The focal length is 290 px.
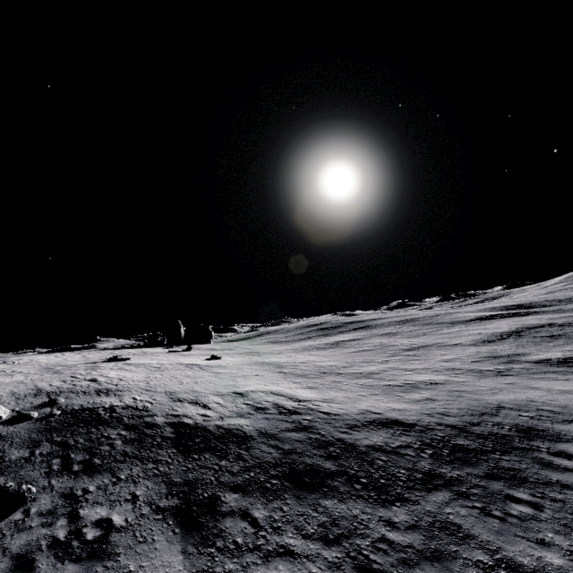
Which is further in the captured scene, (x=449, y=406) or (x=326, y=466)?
(x=449, y=406)

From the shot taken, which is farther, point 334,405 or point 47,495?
point 334,405

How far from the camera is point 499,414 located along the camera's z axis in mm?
14945

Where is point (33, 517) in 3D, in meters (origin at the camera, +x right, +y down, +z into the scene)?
(-8.17, 7.47, 9.25)

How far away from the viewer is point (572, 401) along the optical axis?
15297mm

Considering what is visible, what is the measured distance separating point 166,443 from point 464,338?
3896 cm

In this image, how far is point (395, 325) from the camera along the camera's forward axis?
7181 centimetres

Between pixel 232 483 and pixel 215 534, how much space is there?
90.8 inches

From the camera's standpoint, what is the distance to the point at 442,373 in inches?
927

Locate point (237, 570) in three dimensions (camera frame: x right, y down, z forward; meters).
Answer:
(-1.28, 7.46, 7.52)

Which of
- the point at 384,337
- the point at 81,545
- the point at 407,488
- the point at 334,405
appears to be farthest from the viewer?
the point at 384,337

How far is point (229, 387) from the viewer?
2288 centimetres

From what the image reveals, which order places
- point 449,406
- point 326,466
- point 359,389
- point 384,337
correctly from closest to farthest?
point 326,466, point 449,406, point 359,389, point 384,337

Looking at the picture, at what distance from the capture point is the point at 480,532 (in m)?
8.04

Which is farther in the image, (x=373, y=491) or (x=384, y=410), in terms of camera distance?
(x=384, y=410)

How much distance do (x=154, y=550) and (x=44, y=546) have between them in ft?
10.5

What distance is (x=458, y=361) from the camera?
27094 millimetres

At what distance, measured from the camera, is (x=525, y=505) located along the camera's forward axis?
8.80m

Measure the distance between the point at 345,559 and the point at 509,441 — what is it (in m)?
9.23

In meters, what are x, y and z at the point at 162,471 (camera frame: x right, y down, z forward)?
(-5.11, 7.62, 11.81)

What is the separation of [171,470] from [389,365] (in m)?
23.0

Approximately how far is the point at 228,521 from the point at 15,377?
2450cm

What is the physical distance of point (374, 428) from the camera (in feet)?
48.7
